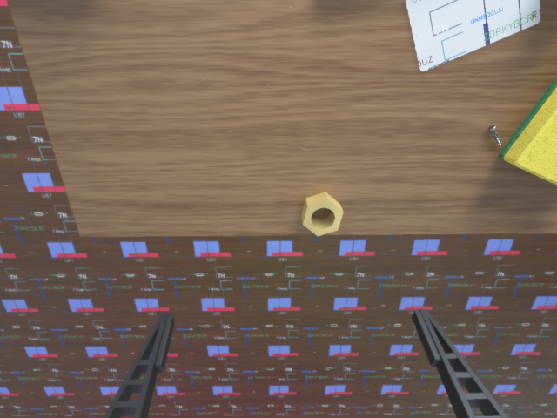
[request] Camera distance of the card at (465, 25)?
A. 243 mm
B. 120 mm
[reply] A
[request] So how far away from us is the surface at (334, 336) in this picture?
A. 737 mm
B. 1498 mm
[reply] B
[request] What's the depth of the bolt at (495, 134) in this frame?
A. 276 mm
B. 143 mm
C. 74 mm
[reply] A
[request] Depth of the nut at (324, 223) from the viewer?
A. 630 mm
B. 306 mm
C. 72 mm
D. 148 mm
[reply] B
[request] Estimate how far from the lens the surface at (474, 104) is.
A. 269 mm
B. 111 mm
C. 72 mm
D. 173 mm
[reply] A
[request] Need depth of the surface at (211, 81) from the camera.
A. 545 mm
B. 120 mm
C. 256 mm
D. 1159 mm
[reply] C
[request] Judging by depth only, is the surface at (372, 402) nearer to the viewer than the surface at (421, 23)?
A. No
B. Yes
[reply] A
[request] Depth to the surface at (190, 361), please.
A. 1556 mm
B. 900 mm
[reply] A
